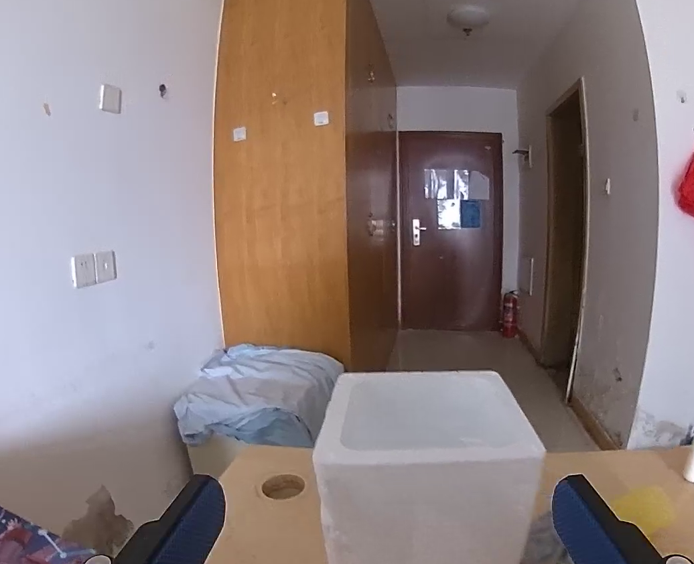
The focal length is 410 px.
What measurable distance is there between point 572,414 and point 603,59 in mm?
2042

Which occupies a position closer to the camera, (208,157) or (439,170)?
(208,157)

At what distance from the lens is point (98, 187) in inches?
40.81

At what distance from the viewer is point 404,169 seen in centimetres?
397.9

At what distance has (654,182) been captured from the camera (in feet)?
4.246

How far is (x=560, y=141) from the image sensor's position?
258.1 centimetres

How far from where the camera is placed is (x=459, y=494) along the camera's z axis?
25.9 centimetres

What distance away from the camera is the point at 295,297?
67.60 inches

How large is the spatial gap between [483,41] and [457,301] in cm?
250.2

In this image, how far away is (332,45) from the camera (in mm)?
1546

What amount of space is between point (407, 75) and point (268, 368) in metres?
3.167

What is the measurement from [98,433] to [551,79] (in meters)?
3.311

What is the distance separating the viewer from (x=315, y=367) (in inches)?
61.71

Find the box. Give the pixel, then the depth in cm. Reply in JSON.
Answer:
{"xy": [427, 483], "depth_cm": 26.1}

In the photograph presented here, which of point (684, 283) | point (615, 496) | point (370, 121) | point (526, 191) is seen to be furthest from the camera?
point (526, 191)

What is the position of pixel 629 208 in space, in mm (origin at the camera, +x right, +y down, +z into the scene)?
(1250, -395, 1536)

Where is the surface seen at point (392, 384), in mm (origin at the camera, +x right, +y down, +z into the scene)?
(48, 108, 421)

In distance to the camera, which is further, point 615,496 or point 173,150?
point 173,150
